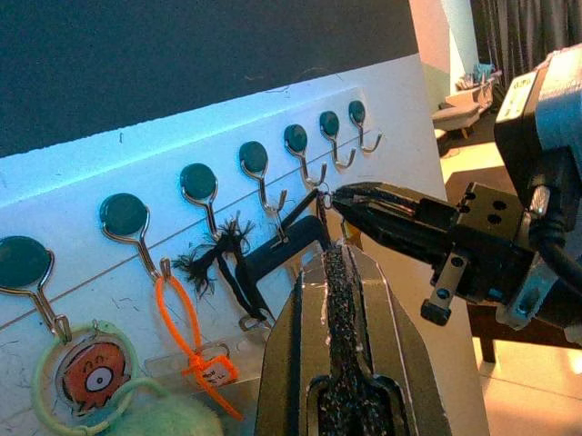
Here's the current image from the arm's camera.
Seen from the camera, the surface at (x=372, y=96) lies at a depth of 0.302 m.
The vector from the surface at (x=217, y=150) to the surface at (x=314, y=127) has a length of 0.078 m.
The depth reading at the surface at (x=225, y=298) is 0.189 m.
